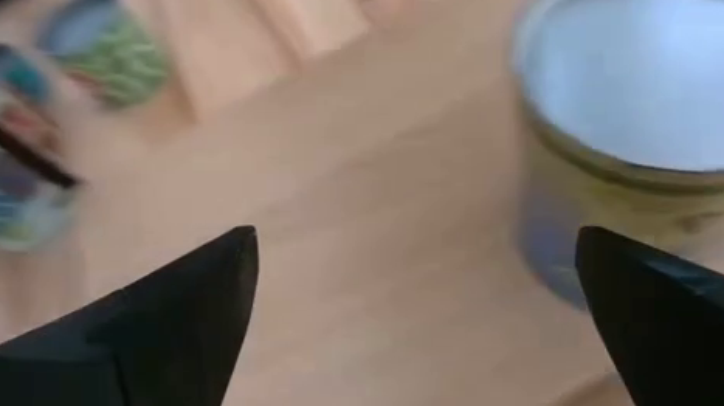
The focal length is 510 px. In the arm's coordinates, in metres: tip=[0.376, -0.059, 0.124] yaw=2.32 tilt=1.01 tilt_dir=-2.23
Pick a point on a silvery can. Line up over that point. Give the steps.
Silvery can: at (689, 68)
Where the gripper would land: (466, 351)
Gap right in the picture ≈ 0.062 m
Gap up in the picture ≈ 0.031 m
Picture right, in the arm's axes = (cos(yaw), sin(yaw)) = (cos(2.32), sin(2.32)) = (-0.681, 0.732)
Picture up, in the arm's axes = (-sin(yaw), cos(yaw)) = (-0.732, -0.681)
Move = gap right × picture right + gap up × picture up = 0.062 × (-0.681, 0.732) + 0.031 × (-0.732, -0.681) = (-0.065, 0.024) m
Goal = tip + move = (0.376, -0.059) + (-0.065, 0.024) = (0.311, -0.035) m
Distance to move = √((-0.065)² + 0.024²) = 0.069 m
Lined up before moving (within 0.02 m)? 0.069 ≥ 0.02, so no
